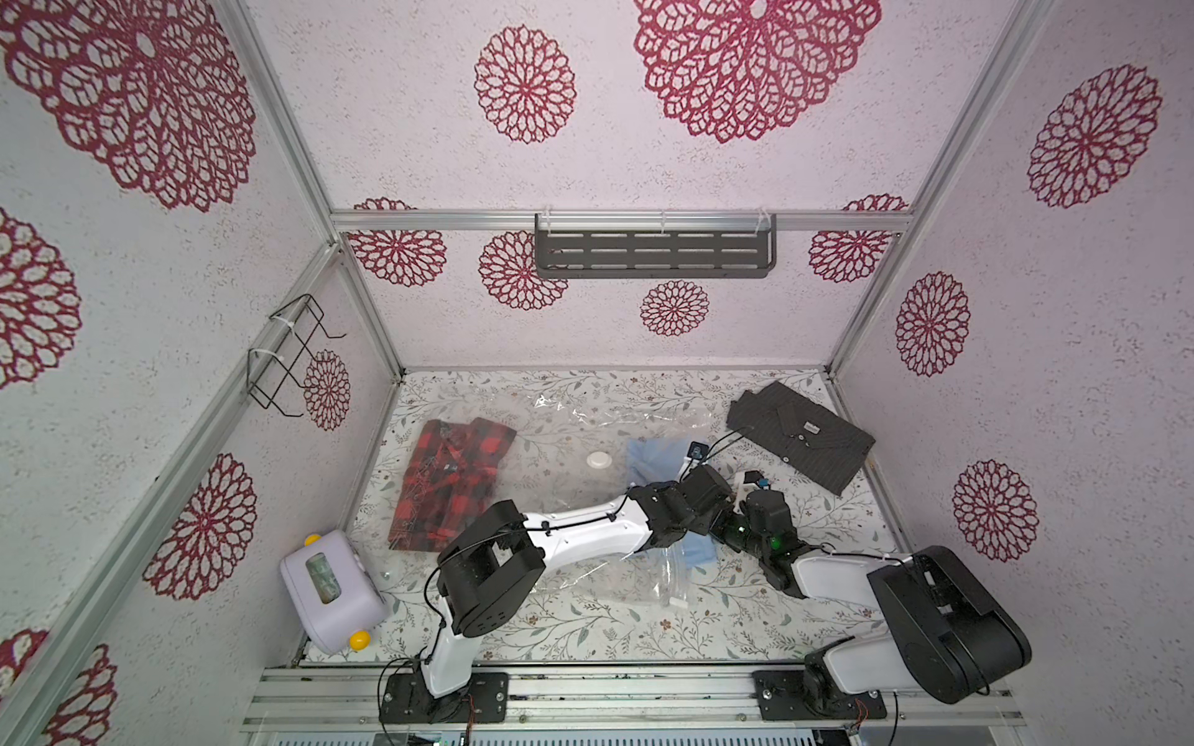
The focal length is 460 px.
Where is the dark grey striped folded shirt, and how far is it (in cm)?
(791, 426), 109.5 cm
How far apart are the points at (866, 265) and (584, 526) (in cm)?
93.3
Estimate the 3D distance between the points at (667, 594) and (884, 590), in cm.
40.5
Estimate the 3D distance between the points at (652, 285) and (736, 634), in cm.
75.7
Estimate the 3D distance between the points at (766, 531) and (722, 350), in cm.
63.0
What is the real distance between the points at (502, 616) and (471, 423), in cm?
65.2
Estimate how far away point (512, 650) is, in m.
0.809
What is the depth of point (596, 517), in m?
0.567
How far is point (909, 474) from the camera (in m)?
0.991
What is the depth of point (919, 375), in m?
0.975
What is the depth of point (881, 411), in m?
1.096
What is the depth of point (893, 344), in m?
1.050
